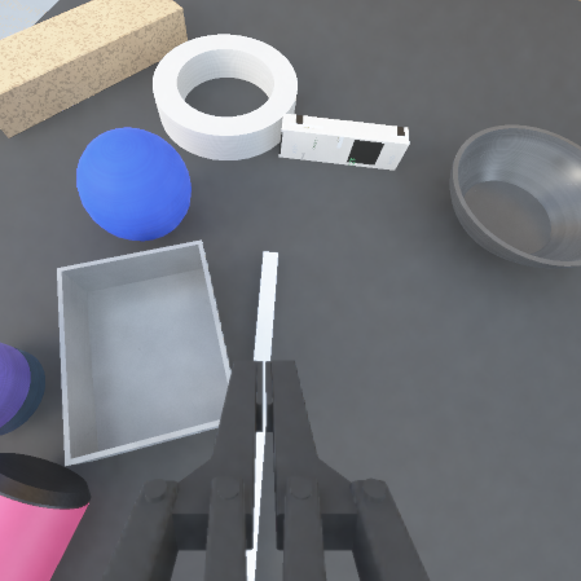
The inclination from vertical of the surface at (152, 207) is 25 deg.
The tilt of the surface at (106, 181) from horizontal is 36 deg.
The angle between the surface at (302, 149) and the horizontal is 90 deg.
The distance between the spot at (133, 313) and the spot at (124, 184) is 79 millimeters.
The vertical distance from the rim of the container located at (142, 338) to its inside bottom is 31 millimeters.
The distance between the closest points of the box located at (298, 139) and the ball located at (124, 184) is 77 millimeters.
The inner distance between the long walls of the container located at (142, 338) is 77 millimeters.
